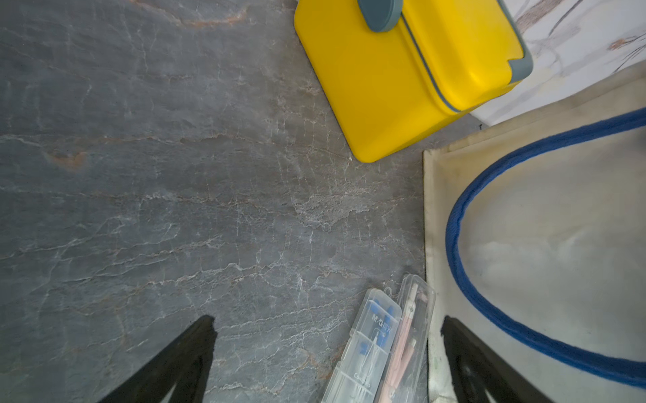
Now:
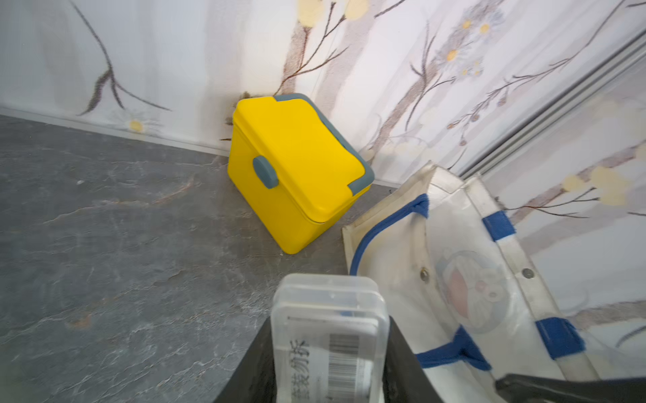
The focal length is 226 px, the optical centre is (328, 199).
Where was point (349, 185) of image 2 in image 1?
[510, 63]
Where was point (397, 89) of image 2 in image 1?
out of view
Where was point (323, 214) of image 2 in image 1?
[473, 92]
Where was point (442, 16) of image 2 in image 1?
out of view
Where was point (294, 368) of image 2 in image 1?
out of view
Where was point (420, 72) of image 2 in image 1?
out of view
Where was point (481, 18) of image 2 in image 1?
out of view
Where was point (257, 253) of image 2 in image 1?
[321, 147]
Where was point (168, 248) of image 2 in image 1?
[204, 97]
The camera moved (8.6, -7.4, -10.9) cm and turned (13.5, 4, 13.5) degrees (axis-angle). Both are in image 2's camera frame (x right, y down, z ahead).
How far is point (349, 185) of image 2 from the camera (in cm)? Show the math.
Match in image 1: (510, 63)
Lens distortion: small, but non-square pixels can throw off triangulation
Estimated depth ≈ 34.4 cm
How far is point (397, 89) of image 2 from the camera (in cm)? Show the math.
Match in image 1: out of view, so can't triangulate
Estimated depth ≈ 47.3 cm
